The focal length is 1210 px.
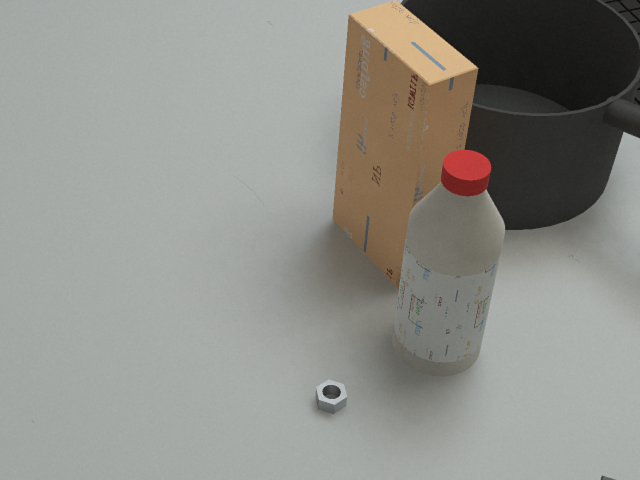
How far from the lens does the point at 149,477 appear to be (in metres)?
0.771

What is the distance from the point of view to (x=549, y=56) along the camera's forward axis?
106.1 centimetres

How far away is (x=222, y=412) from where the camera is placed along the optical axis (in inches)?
31.97

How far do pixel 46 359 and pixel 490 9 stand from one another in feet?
1.591

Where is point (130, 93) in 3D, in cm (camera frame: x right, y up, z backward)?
(-16.6, 12.9, -106.7)

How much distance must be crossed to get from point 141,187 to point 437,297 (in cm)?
29.6

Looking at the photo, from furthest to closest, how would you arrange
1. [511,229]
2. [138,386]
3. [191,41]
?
[191,41] > [511,229] > [138,386]

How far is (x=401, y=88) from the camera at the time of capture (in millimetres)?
805

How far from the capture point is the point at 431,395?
2.730 feet

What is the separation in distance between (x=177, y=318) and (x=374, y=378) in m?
0.149

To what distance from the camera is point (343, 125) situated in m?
0.891

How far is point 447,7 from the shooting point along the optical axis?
3.387ft

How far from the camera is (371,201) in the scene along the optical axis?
0.894 meters

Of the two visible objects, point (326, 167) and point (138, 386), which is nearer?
point (138, 386)

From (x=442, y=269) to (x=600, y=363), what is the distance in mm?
163

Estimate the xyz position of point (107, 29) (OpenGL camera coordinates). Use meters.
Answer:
(-0.199, 0.197, -1.138)

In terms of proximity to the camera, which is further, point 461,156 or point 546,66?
point 546,66

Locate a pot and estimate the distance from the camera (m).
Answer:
(543, 77), 1.077 m

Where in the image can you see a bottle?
[449, 269]
